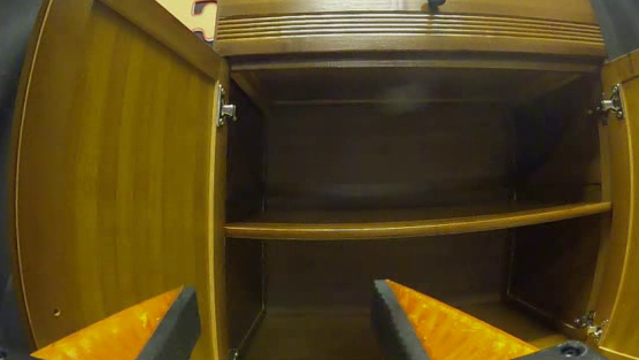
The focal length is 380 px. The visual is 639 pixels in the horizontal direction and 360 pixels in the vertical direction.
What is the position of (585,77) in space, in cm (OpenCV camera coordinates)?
(43.4, -16.0, 45.7)

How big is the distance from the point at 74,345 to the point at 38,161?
0.123 meters

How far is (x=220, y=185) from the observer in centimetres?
42.5

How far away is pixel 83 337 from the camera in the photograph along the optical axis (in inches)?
3.79

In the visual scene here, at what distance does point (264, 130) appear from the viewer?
2.506ft

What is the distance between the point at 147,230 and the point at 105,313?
0.301ft

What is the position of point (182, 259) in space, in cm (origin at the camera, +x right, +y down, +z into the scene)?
(-13.5, 9.5, 34.7)

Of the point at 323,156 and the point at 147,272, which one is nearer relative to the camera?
the point at 147,272

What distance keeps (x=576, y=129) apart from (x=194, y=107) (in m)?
0.597

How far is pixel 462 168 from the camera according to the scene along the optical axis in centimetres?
77.9

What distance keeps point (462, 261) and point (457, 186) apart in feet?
0.656

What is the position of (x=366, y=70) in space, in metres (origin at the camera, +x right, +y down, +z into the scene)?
(0.065, -0.164, 0.469)

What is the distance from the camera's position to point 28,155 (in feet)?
0.488

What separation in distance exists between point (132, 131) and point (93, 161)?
54mm

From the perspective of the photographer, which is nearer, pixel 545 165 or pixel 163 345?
pixel 163 345

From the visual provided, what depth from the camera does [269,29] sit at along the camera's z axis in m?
0.428

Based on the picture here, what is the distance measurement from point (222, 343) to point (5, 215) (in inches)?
27.40

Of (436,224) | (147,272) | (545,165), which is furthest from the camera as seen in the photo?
(545,165)

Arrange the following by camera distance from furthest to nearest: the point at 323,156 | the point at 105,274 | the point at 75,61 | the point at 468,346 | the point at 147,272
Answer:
the point at 323,156
the point at 147,272
the point at 105,274
the point at 75,61
the point at 468,346

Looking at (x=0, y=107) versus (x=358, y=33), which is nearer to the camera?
(x=358, y=33)

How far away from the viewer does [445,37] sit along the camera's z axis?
42.1 cm

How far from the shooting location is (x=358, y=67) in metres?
0.444

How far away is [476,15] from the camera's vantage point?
421mm
